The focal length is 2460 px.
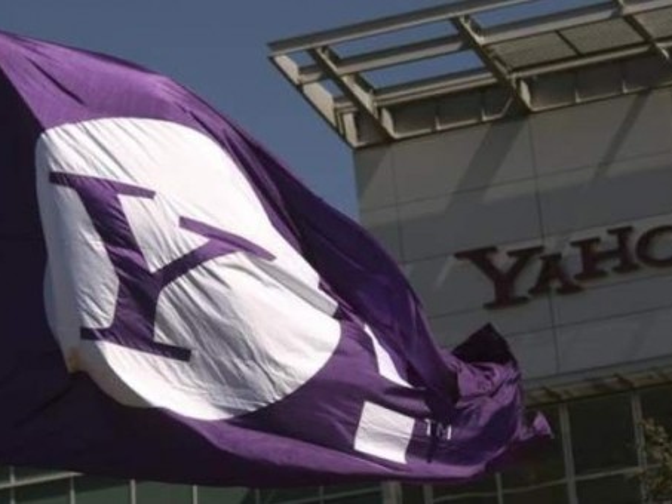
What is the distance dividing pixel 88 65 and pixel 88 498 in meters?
19.8

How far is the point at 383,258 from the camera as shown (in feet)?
68.4

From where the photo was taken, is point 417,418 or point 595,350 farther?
point 595,350

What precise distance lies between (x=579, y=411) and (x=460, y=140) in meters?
4.87

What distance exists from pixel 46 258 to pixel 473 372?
4662 mm

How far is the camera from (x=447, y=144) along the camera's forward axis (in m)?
37.0

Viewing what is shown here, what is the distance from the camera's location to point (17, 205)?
60.7ft

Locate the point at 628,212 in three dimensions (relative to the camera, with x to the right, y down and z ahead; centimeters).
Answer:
(422, -57, 3560)

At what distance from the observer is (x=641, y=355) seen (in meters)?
34.7

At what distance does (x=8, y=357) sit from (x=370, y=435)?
3.24 metres

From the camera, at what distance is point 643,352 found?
3472 cm

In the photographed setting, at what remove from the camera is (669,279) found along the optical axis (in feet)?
115

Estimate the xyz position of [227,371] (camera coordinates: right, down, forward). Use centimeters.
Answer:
(-84, 92, 1901)

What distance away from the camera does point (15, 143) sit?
18.6m

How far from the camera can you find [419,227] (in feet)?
120

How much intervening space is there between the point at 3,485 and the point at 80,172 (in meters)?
20.9

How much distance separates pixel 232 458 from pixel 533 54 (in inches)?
732

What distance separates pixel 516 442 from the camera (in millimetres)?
21419

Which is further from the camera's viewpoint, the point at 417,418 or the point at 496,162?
the point at 496,162

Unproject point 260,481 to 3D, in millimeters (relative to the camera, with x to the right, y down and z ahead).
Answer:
(-574, 1738, 18668)

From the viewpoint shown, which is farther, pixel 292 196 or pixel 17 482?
pixel 17 482
